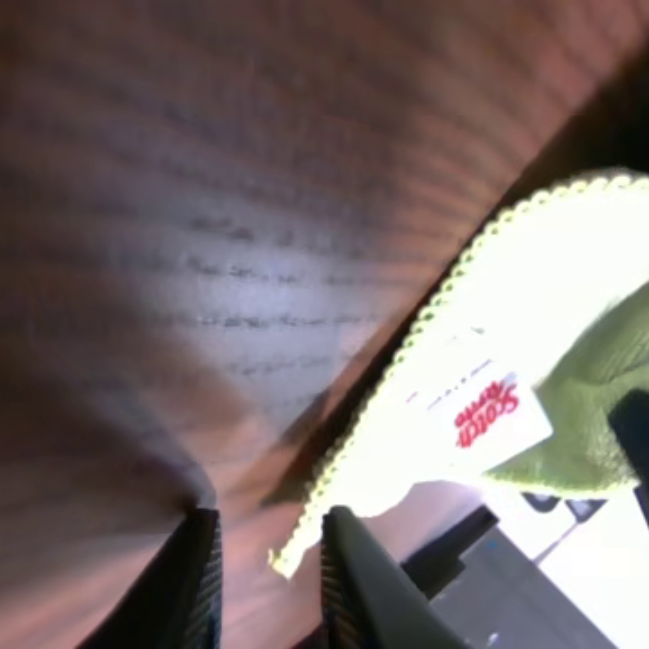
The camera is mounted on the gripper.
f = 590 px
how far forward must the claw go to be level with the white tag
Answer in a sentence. I'd say 0.054 m.
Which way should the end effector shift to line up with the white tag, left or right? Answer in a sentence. I'm going with right.
